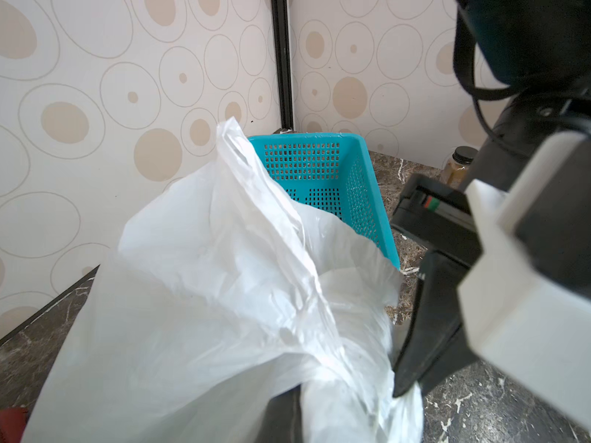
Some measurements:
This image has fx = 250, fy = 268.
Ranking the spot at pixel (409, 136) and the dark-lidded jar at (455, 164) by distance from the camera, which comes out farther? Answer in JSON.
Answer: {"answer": "spot at pixel (409, 136)"}
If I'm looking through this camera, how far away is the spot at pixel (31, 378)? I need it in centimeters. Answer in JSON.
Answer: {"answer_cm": 34.4}
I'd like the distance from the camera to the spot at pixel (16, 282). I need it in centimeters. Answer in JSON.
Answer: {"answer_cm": 40.4}
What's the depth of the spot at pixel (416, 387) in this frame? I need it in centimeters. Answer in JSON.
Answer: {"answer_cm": 12.7}
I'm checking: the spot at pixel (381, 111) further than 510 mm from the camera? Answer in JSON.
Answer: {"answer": true}
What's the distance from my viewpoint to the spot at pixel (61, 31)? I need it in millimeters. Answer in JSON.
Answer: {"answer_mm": 356}
